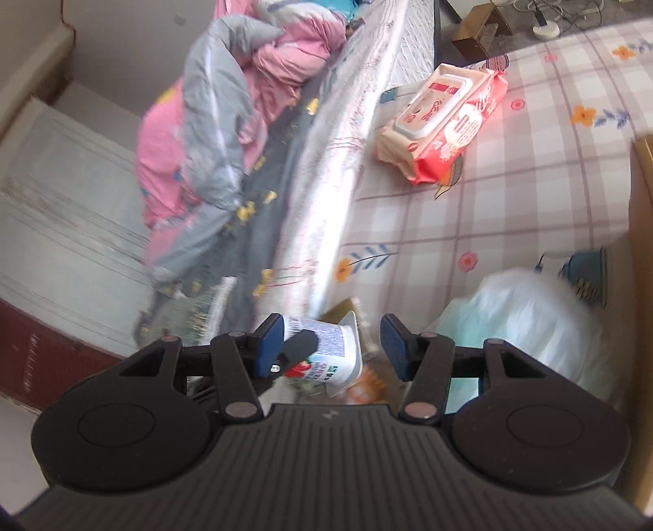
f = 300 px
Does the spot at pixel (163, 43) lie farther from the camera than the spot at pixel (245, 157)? yep
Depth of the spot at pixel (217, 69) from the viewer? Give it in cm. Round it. ~67 cm
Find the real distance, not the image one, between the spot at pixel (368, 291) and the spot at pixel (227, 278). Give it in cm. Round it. ~37 cm
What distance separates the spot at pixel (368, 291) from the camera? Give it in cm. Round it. ~38 cm
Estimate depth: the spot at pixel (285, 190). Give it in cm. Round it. ~61 cm
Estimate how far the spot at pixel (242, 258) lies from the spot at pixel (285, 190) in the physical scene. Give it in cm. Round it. ~17 cm
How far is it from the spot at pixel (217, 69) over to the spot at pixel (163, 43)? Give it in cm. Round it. ~208 cm
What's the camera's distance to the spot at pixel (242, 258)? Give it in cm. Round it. ~63 cm
